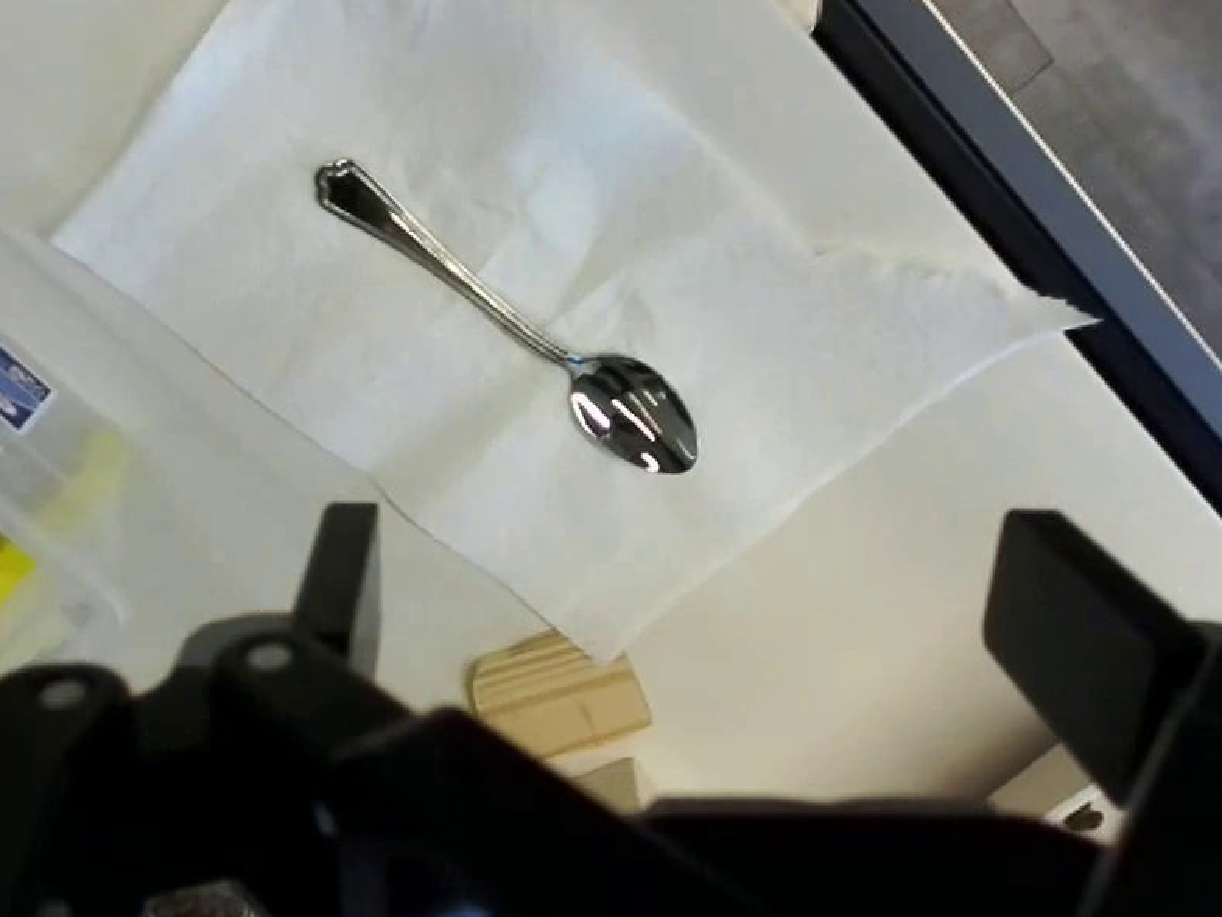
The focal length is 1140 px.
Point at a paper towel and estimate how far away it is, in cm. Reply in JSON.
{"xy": [397, 349], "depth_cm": 41.9}
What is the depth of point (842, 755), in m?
0.51
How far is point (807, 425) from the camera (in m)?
0.43
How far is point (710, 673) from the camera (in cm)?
48.9
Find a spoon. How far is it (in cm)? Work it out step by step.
Location: (508, 316)
Opposite edges: (315, 192), (697, 457)
Apparent size = sqrt((697 - 315)**2 + (457 - 192)**2) = 465 px
Physical size ~ 17.4 cm
Distance = focal length * physical size / apparent size = 1140 * 17.4 / 465 = 42.7 cm
